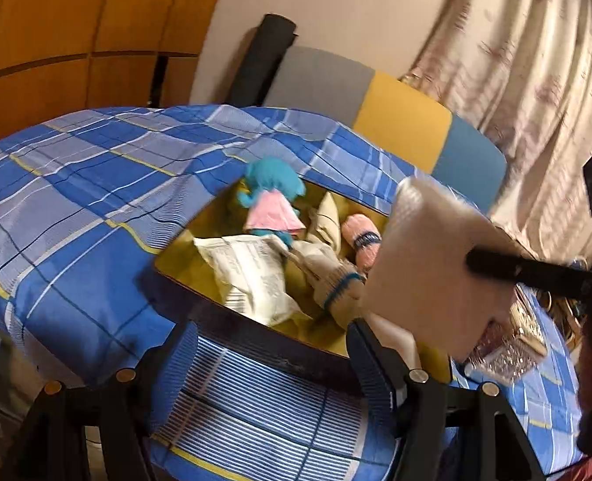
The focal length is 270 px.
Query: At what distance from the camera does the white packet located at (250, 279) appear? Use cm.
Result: 23.2 cm
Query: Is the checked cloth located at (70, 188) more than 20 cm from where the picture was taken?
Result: yes
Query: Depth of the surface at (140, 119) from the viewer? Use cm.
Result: 56.7 cm
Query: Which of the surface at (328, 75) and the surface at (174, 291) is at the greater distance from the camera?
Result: the surface at (328, 75)
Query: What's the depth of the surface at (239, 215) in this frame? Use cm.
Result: 34.3 cm
